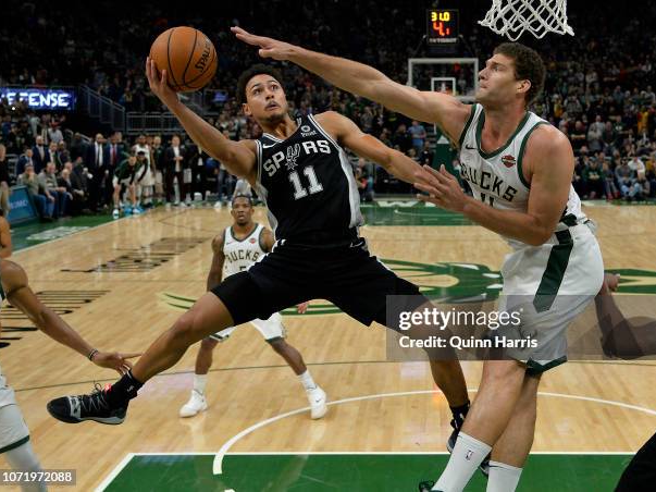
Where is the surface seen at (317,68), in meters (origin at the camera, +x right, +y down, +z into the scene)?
(-0.05, -0.87, 4.33)

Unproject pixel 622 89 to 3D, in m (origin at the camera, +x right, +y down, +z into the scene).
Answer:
(9.41, -4.99, 28.24)

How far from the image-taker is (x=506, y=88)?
4.08 metres

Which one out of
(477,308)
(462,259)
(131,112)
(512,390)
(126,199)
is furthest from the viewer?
(131,112)

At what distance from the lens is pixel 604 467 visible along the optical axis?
5789mm

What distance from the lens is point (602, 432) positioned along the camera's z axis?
646cm

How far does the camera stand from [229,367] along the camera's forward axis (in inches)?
329

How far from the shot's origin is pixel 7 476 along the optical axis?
506 centimetres

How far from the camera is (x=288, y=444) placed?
20.7 feet

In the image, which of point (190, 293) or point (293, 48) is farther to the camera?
point (190, 293)

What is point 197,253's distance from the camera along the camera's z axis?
1509 cm

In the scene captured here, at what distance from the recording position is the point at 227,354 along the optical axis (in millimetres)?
8795

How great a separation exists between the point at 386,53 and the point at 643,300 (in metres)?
21.8

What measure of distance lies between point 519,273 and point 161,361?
1.89 meters

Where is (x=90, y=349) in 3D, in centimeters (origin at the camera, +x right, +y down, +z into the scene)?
(-119, 52, 444)

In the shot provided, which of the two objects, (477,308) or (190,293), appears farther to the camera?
(190,293)

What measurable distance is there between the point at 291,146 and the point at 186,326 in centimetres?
112

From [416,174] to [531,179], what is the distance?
56 centimetres

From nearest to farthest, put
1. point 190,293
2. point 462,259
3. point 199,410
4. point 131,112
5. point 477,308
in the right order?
point 199,410 → point 477,308 → point 190,293 → point 462,259 → point 131,112

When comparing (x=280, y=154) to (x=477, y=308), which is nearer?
(x=280, y=154)

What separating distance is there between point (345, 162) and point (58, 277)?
9007mm

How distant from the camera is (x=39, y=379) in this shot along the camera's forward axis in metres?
7.94

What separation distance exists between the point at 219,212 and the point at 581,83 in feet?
44.6
